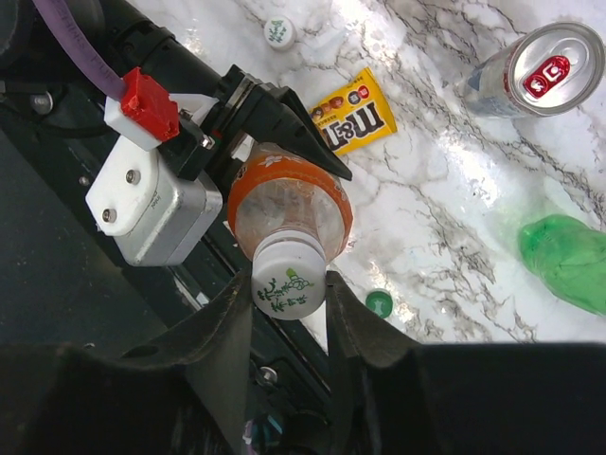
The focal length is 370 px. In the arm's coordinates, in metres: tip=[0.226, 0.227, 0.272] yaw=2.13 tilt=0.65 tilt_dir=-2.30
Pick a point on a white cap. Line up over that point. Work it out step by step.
White cap: pixel (289, 261)
Going straight down, the gripper lands at: (290, 278)
Error right in the picture ~ 0.005 m
Error up in the picture ~ 0.013 m
Picture right, in the arm's axes = (cos(yaw), sin(yaw)) = (cos(2.13), sin(2.13)) = (-0.531, 0.848)
Picture up, in the arm's axes = (-sin(yaw), cos(yaw)) = (-0.848, -0.531)
Move = error right * picture right + error up * picture up = 0.005 * (-0.531, 0.848) + 0.013 * (-0.848, -0.531) = (-0.014, -0.003) m
New position = tip + move = (0.226, 0.227) + (-0.014, -0.003) = (0.212, 0.224) m
Length of the move = sqrt((-0.014)**2 + (-0.003)**2) = 0.014 m
Lined up to begin with (within 0.02 m)? 0.014 < 0.02, so yes
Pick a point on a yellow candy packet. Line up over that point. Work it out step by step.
Yellow candy packet: pixel (354, 116)
Going straight down, the gripper lands at: (290, 278)
Error right in the picture ~ 0.004 m
Error up in the picture ~ 0.073 m
Picture right, in the arm's axes = (cos(yaw), sin(yaw)) = (cos(2.13), sin(2.13)) = (-0.531, 0.848)
Picture up, in the arm's axes = (-sin(yaw), cos(yaw)) = (-0.848, -0.531)
Move = error right * picture right + error up * picture up = 0.004 * (-0.531, 0.848) + 0.073 * (-0.848, -0.531) = (-0.064, -0.035) m
New position = tip + move = (0.226, 0.227) + (-0.064, -0.035) = (0.162, 0.192) m
Length of the move = sqrt((-0.064)**2 + (-0.035)**2) = 0.073 m
Lined up to begin with (within 0.02 m)? 0.073 >= 0.02, so no
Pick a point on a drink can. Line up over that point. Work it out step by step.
Drink can: pixel (542, 76)
Going straight down, the gripper lands at: (290, 278)
Error right in the picture ~ 0.125 m
Error up in the picture ~ 0.089 m
Picture right, in the arm's axes = (cos(yaw), sin(yaw)) = (cos(2.13), sin(2.13)) = (-0.531, 0.848)
Picture up, in the arm's axes = (-sin(yaw), cos(yaw)) = (-0.848, -0.531)
Move = error right * picture right + error up * picture up = 0.125 * (-0.531, 0.848) + 0.089 * (-0.848, -0.531) = (-0.142, 0.059) m
New position = tip + move = (0.226, 0.227) + (-0.142, 0.059) = (0.084, 0.286) m
Length of the move = sqrt((-0.142)**2 + 0.059**2) = 0.154 m
Lined up to begin with (within 0.02 m)? 0.154 >= 0.02, so no
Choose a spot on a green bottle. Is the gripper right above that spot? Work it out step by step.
Green bottle: pixel (562, 251)
Going straight down, the gripper lands at: (290, 278)
Error right in the picture ~ 0.176 m
Error up in the picture ~ -0.034 m (measured parallel to the ground, though from here the point appears above the landing spot)
Picture right, in the arm's axes = (cos(yaw), sin(yaw)) = (cos(2.13), sin(2.13)) = (-0.531, 0.848)
Picture up, in the arm's axes = (-sin(yaw), cos(yaw)) = (-0.848, -0.531)
Move = error right * picture right + error up * picture up = 0.176 * (-0.531, 0.848) + (-0.034) * (-0.848, -0.531) = (-0.065, 0.167) m
New position = tip + move = (0.226, 0.227) + (-0.065, 0.167) = (0.161, 0.394) m
Length of the move = sqrt((-0.065)**2 + 0.167**2) = 0.179 m
Lined up (within 0.02 m)? 0.179 >= 0.02, so no
